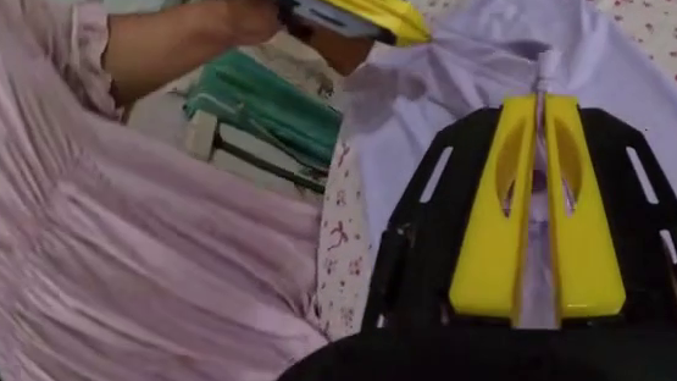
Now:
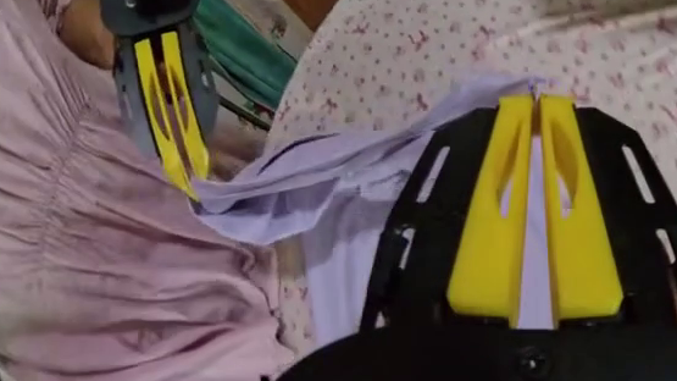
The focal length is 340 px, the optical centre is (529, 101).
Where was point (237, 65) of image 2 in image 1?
[285, 128]
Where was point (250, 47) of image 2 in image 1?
[297, 107]
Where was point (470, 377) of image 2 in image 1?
on the gripper
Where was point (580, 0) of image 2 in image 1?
out of view
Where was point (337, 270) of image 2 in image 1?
hidden
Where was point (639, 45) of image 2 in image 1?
out of view
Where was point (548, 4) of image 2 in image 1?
out of view
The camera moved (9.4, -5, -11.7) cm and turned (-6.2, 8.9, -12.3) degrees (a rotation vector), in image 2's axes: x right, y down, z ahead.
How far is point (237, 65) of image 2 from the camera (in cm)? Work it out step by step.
In image 1: (285, 128)
Lens distortion: too large to triangulate
Depth by eye ≈ 79.4 cm
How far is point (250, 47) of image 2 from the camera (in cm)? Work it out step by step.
In image 1: (297, 107)
Lens distortion: too large to triangulate
Depth by eye ≈ 85.4 cm
